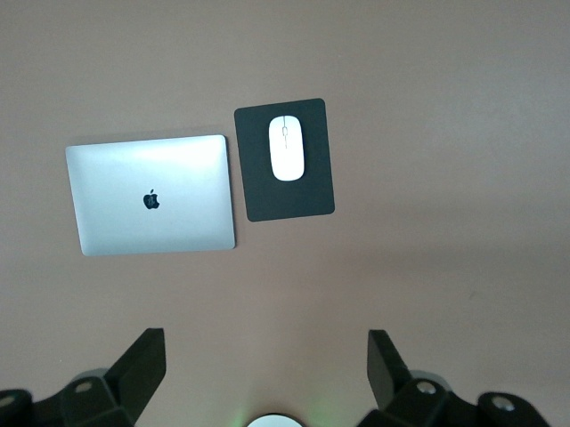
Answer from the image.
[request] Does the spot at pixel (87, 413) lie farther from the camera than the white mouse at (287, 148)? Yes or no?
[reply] No
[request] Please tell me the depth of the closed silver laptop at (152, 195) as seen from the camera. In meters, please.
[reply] The camera is 0.644 m from the closed silver laptop at (152, 195).
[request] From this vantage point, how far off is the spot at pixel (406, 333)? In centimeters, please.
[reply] 67.4 cm from the camera.
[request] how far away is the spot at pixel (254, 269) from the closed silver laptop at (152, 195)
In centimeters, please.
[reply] About 23.6 cm, straight-line.
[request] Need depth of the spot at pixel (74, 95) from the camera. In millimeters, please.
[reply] About 630 mm.
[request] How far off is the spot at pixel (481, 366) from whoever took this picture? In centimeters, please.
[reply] About 67.8 cm.
